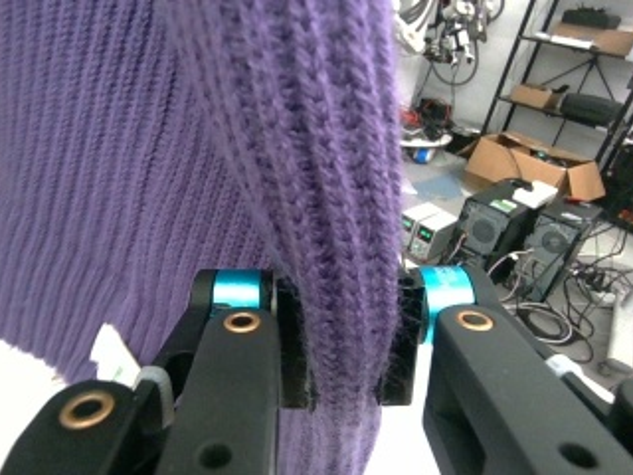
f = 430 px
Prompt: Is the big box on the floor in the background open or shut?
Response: It's open.

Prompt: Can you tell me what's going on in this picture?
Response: A black gripper with shiny blue bands is holding a fold of purple ribbed knit fabric, with a cluttered workspace full of equipment and cables behind it.

Prompt: Which one is deeper in the image, the spot at (418, 113) or the thick vertical pleat at (343, 297)?
Response: The spot at (418, 113)

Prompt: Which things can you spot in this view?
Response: I can see purple knit fabric, a black gripper, cardboard boxes, black shelves, dark electronic equipment and a tangle of cables.

Prompt: What's the distance from my viewpoint to the cardboard box at (548, 167) in meters?
Response: 2.297 m

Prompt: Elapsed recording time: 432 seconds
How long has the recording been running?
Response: The recording has been running for 432 seconds.

